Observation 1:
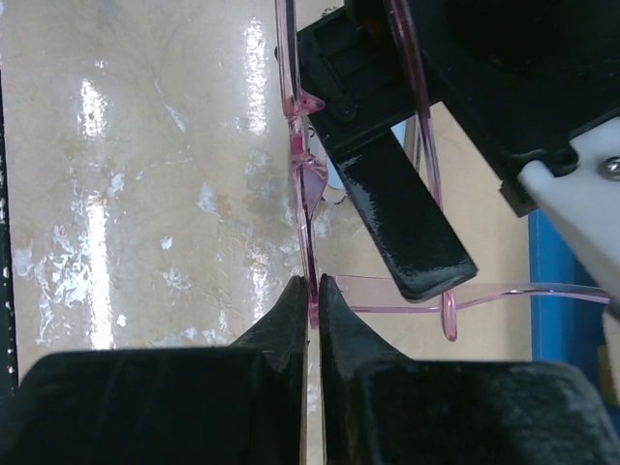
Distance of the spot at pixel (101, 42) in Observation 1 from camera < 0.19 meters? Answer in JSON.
{"answer": false}
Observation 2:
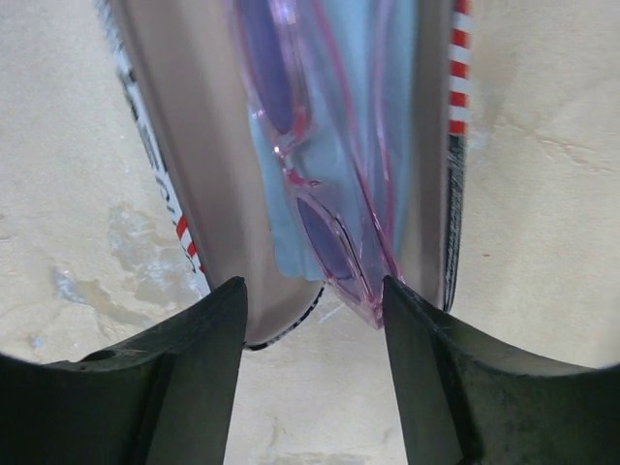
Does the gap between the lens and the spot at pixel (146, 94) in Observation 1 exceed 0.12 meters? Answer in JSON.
{"answer": true}
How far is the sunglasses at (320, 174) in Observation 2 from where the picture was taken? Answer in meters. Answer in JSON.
{"answer_m": 0.161}
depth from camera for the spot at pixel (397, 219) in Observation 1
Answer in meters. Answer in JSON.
{"answer_m": 0.110}
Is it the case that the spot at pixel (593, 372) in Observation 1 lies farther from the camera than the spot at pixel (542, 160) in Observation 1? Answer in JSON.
{"answer": true}
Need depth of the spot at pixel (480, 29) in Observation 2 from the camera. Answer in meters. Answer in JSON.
{"answer_m": 0.144}
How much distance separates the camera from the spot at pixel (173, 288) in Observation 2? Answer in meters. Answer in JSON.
{"answer_m": 0.200}
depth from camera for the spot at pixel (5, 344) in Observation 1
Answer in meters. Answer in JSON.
{"answer_m": 0.274}
